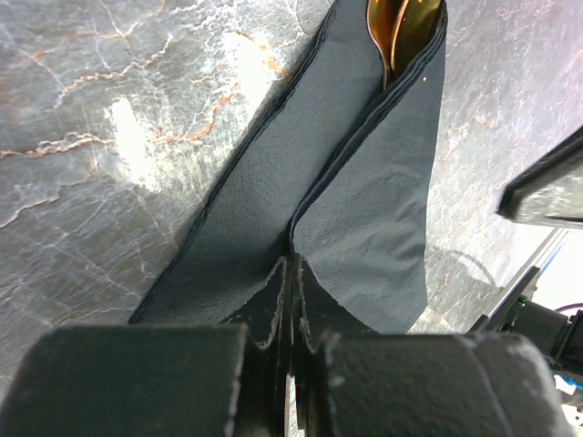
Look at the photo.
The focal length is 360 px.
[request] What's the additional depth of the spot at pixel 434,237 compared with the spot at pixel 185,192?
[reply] Roughly 14.5 cm.
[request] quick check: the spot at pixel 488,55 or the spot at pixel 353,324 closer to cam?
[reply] The spot at pixel 353,324.
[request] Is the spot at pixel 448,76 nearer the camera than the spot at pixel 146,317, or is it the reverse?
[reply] The spot at pixel 146,317.
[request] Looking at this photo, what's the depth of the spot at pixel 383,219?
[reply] Roughly 19.5 cm.
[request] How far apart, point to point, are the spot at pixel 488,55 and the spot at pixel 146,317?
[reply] Roughly 25.3 cm.
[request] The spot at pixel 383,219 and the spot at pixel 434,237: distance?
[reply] Roughly 8.6 cm.
